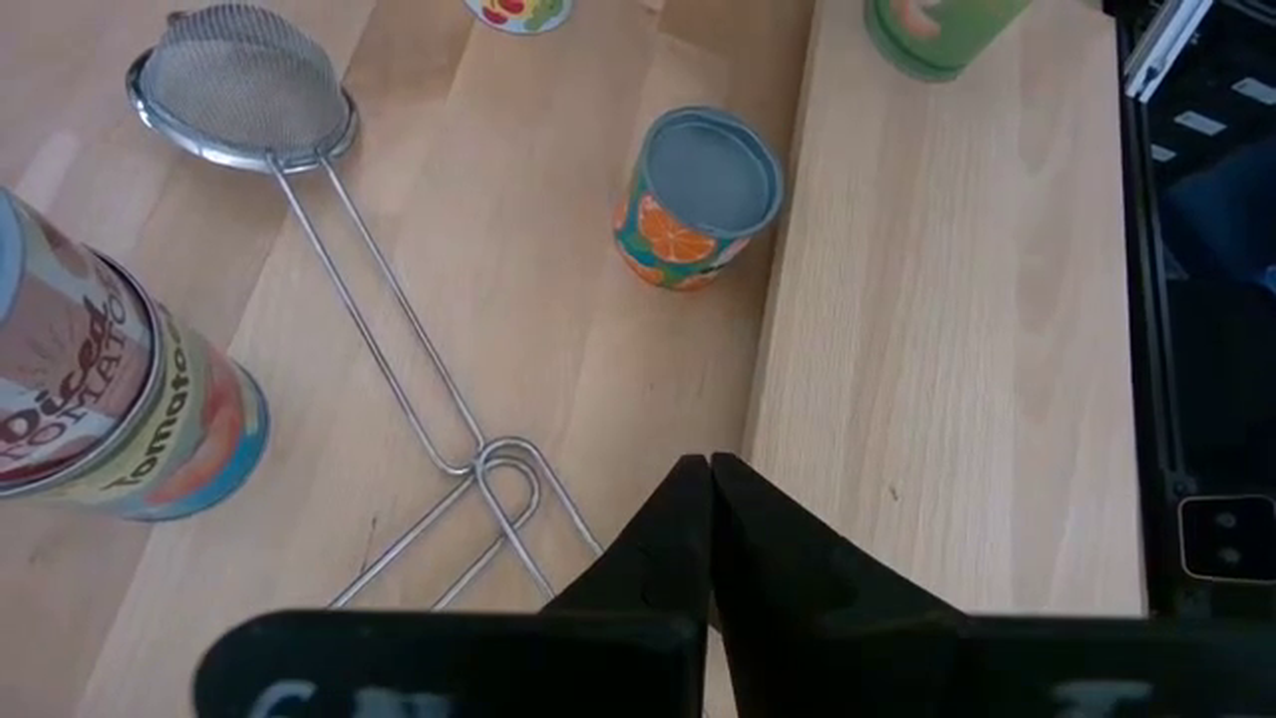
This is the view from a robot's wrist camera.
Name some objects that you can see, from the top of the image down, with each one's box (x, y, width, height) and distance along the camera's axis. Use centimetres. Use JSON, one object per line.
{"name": "wooden board", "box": [746, 0, 398, 614], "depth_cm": 29.4}
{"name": "wooden board", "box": [0, 0, 811, 718], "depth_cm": 31.2}
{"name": "black plastic crate", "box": [1148, 0, 128, 183], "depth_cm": 55.7}
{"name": "metal mesh strainer", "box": [128, 4, 474, 602], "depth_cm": 25.4}
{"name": "tomato soup can", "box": [614, 108, 170, 183], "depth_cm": 27.6}
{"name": "tomato soup can", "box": [0, 189, 154, 296], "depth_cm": 13.5}
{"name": "tomato soup can", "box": [0, 255, 269, 266], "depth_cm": 19.5}

